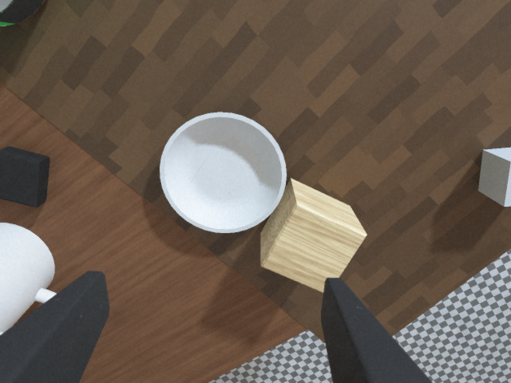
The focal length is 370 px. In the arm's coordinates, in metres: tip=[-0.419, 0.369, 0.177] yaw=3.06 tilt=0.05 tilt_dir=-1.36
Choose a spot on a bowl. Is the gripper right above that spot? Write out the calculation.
Bowl: pixel (222, 172)
Spot straight below the gripper: (238, 166)
Gap right in the picture ~ -0.011 m
Gap up in the picture ~ -0.005 m
Picture right, in the arm's axes = (cos(yaw), sin(yaw)) = (cos(3.06), sin(3.06)) = (-0.997, 0.082)
Picture up, in the arm's axes = (-sin(yaw), cos(yaw)) = (-0.082, -0.997)
Move = gap right * picture right + gap up * picture up = -0.011 * (-0.997, 0.082) + (-0.005) * (-0.082, -0.997) = (0.011, 0.004) m
Goal = tip + move = (-0.419, 0.369) + (0.011, 0.004) = (-0.408, 0.373) m
Length of the move = sqrt(0.011**2 + 0.004**2) = 0.012 m
Lined up (within 0.02 m)? 0.012 < 0.02, so yes
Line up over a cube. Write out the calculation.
Cube: pixel (310, 236)
Spot straight below the gripper: (238, 166)
Gap right in the picture ~ 0.047 m
Gap up in the picture ~ -0.029 m
Picture right, in the arm's axes = (cos(yaw), sin(yaw)) = (cos(3.06), sin(3.06)) = (-0.997, 0.082)
Picture up, in the arm's axes = (-sin(yaw), cos(yaw)) = (-0.082, -0.997)
Move = gap right * picture right + gap up * picture up = 0.047 * (-0.997, 0.082) + (-0.029) * (-0.082, -0.997) = (-0.044, 0.033) m
Goal = tip + move = (-0.419, 0.369) + (-0.044, 0.033) = (-0.463, 0.402) m
Length of the move = sqrt((-0.044)**2 + 0.033**2) = 0.055 m
Lined up before the move (within 0.02 m)? 0.055 >= 0.02, so no
